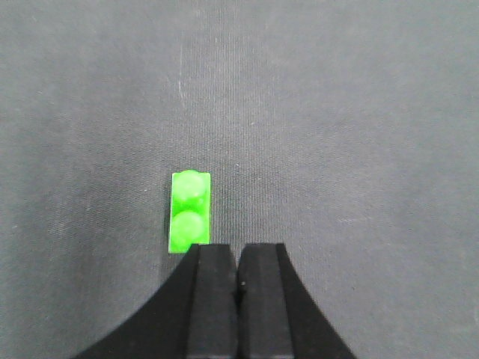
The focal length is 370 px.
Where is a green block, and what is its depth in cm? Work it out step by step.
Pixel: (190, 183)
Endpoints: (171, 211), (209, 212)
Span in the image = sqrt((209 - 171)^2 + (212 - 211)^2) = 38 px
True span ≈ 3.0 cm
Distance = focal length * true span / span in the image = 370 * 3.0 / 38 = 29.2 cm
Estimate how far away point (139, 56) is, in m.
0.36
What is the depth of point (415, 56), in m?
0.37
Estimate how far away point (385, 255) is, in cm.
31.5
